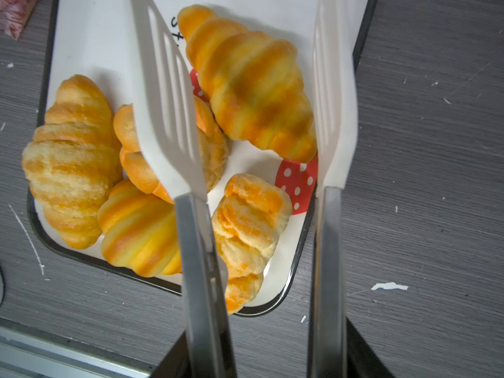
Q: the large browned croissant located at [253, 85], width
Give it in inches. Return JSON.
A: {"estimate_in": 2.9}
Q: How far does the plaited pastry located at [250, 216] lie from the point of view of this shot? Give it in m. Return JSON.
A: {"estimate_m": 0.159}
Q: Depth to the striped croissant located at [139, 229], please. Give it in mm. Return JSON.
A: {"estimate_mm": 167}
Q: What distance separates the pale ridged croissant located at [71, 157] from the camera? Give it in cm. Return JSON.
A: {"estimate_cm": 16.7}
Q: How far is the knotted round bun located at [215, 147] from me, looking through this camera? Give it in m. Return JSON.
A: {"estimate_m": 0.165}
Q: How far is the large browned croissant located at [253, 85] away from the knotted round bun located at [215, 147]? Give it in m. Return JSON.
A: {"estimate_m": 0.052}
